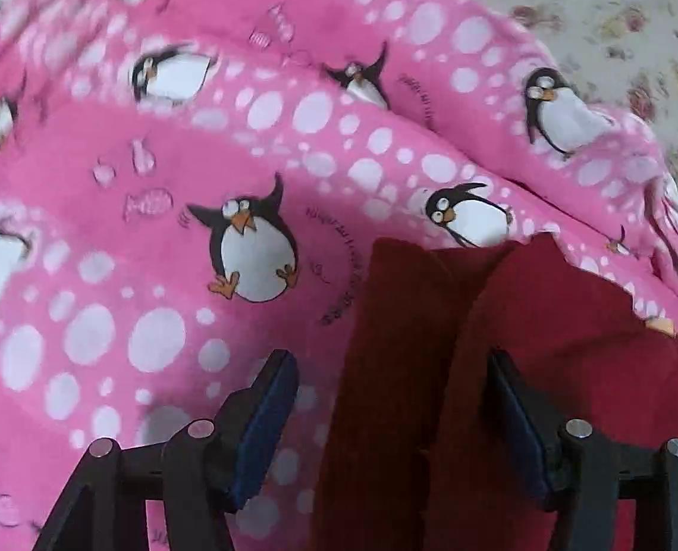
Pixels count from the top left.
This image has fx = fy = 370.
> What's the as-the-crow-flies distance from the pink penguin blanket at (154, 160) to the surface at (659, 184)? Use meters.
0.280 m
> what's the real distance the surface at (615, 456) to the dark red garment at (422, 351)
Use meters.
0.079 m
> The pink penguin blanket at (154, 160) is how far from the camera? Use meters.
0.140 m
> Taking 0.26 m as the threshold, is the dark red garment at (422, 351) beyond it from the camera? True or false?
False
